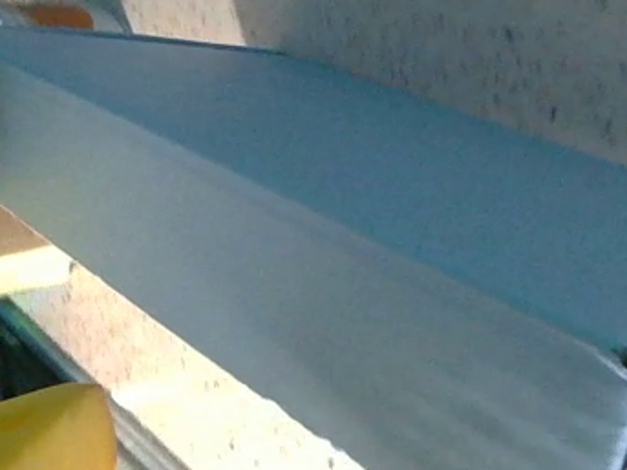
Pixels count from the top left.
Prompt: to get to the box near (344,220), which way does the gripper go and how far on each axis
Round it. Use a full sentence.
Response: Relative to the gripper's fingertips, the box near (344,220) is positioned 1 cm left, 2 cm up and 2 cm forward.

